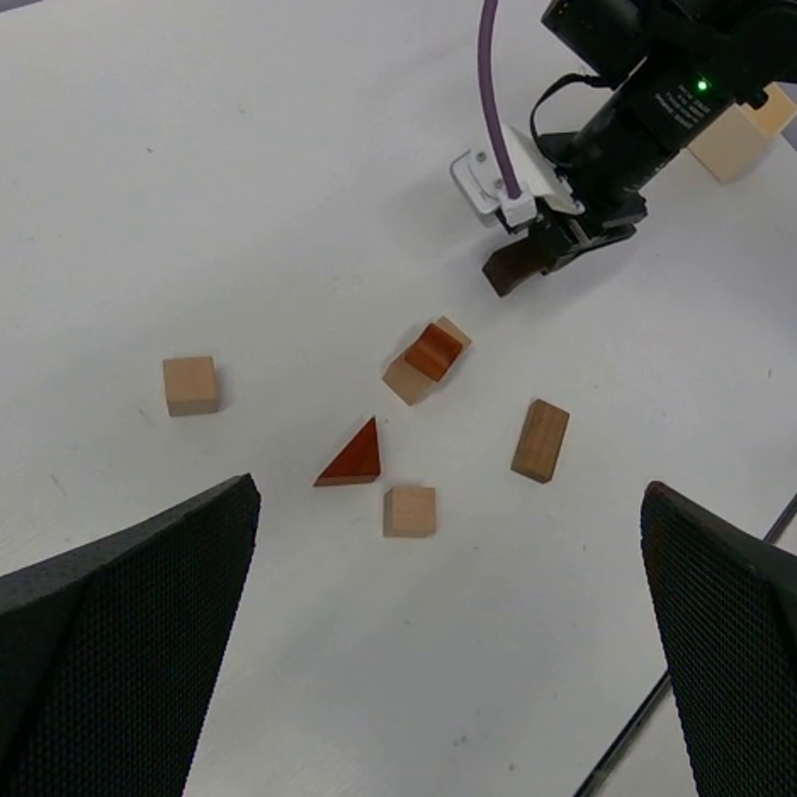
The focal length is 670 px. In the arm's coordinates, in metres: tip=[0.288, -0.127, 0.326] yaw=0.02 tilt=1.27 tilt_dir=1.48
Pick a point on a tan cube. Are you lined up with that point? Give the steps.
Tan cube: pixel (192, 395)
Spot straight below the gripper: (307, 604)
Error right in the image ~ -0.086 m
Error up in the image ~ 0.122 m
Image right, in the arm's axes = (cos(yaw), sin(yaw)) = (cos(0.02), sin(0.02)) = (1.000, 0.020)
Image up, in the arm's axes = (-sin(yaw), cos(yaw)) = (-0.020, 1.000)
Move = error right * image right + error up * image up = -0.086 * (1.000, 0.020) + 0.122 * (-0.020, 1.000) = (-0.088, 0.120) m
Goal = tip + move = (0.288, -0.127) + (-0.088, 0.120) = (0.200, -0.007) m
Distance to move = sqrt((-0.088)**2 + 0.120**2) = 0.149 m
Lined up (within 0.02 m)? 0.149 >= 0.02, so no
